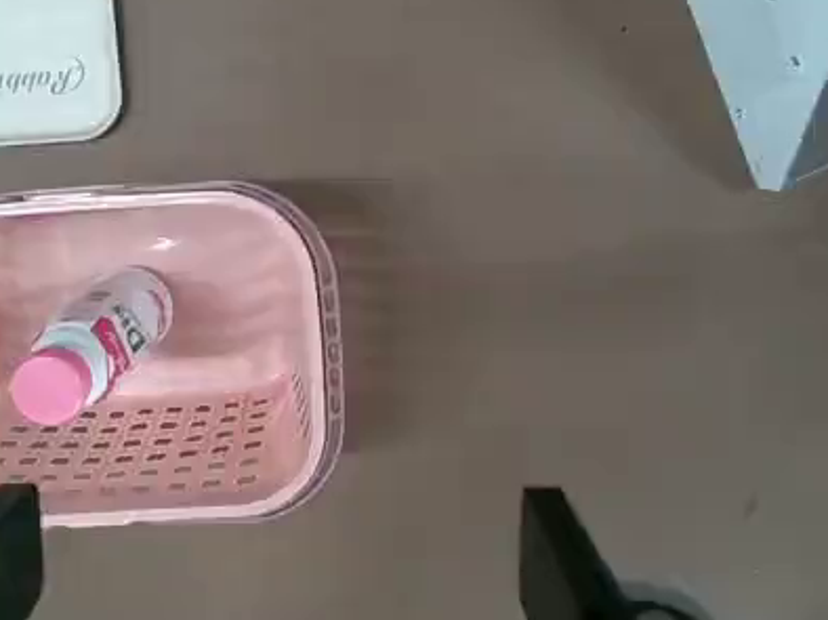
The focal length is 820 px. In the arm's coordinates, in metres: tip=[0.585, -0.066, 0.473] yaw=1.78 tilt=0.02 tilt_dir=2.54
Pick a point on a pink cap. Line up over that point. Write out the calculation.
Pink cap: pixel (53, 381)
Where the gripper would land: (315, 265)
Offset right in the picture ≈ -0.140 m
Offset up in the picture ≈ -0.057 m
Picture right, in the arm's axes = (cos(yaw), sin(yaw)) = (cos(1.78), sin(1.78)) = (-0.208, 0.978)
Picture up, in the arm's axes = (-sin(yaw), cos(yaw)) = (-0.978, -0.208)
Move = offset right × picture right + offset up × picture up = -0.140 × (-0.208, 0.978) + (-0.057) × (-0.978, -0.208) = (0.085, -0.125) m
New position = tip + move = (0.585, -0.066) + (0.085, -0.125) = (0.670, -0.191) m
Distance to move = √(0.085² + (-0.125)²) = 0.151 m
Lined up before moving (within 0.02 m)? 0.151 ≥ 0.02, so no
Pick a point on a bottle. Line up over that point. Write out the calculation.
Bottle: pixel (118, 318)
Where the gripper would land: (315, 265)
Offset right in the picture ≈ -0.123 m
Offset up in the picture ≈ -0.039 m
Picture right, in the arm's axes = (cos(yaw), sin(yaw)) = (cos(1.78), sin(1.78)) = (-0.208, 0.978)
Picture up, in the arm's axes = (-sin(yaw), cos(yaw)) = (-0.978, -0.208)
Move = offset right × picture right + offset up × picture up = -0.123 × (-0.208, 0.978) + (-0.039) × (-0.978, -0.208) = (0.064, -0.112) m
New position = tip + move = (0.585, -0.066) + (0.064, -0.112) = (0.649, -0.178) m
Distance to move = √(0.064² + (-0.112)²) = 0.129 m
Lined up before moving (within 0.02 m)? 0.129 ≥ 0.02, so no
